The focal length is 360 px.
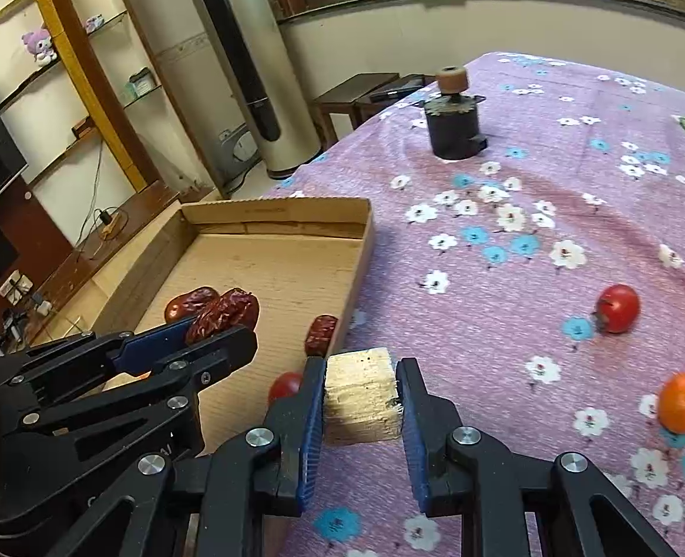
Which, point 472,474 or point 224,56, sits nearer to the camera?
point 472,474

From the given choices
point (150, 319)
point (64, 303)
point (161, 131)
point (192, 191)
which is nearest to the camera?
point (150, 319)

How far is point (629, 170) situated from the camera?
0.264 m

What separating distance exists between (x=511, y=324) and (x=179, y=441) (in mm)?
196

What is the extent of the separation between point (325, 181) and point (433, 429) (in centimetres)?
31.7

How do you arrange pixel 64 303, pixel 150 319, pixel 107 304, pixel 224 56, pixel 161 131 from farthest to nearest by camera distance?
1. pixel 161 131
2. pixel 224 56
3. pixel 64 303
4. pixel 150 319
5. pixel 107 304

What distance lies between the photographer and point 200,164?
1899 millimetres

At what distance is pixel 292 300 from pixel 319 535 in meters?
0.167

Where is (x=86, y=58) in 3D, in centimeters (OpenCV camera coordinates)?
(-128.7, -107.5, 119.8)

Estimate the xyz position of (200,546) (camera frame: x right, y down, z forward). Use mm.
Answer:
(-25, 46, 47)

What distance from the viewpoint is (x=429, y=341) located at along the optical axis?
0.730ft

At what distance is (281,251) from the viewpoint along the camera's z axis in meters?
0.313

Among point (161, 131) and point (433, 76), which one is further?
point (161, 131)

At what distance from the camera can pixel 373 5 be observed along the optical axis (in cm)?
127.0

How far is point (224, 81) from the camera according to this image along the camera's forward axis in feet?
5.952

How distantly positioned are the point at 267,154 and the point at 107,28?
4.049ft

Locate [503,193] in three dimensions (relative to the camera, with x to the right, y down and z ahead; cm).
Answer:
(13.5, -7.2, 27.8)

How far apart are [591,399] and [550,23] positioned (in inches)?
51.01

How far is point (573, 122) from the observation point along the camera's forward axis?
1.128ft

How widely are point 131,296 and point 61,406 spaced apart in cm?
22.5

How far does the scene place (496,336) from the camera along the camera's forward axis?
208 millimetres

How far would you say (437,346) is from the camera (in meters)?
0.218
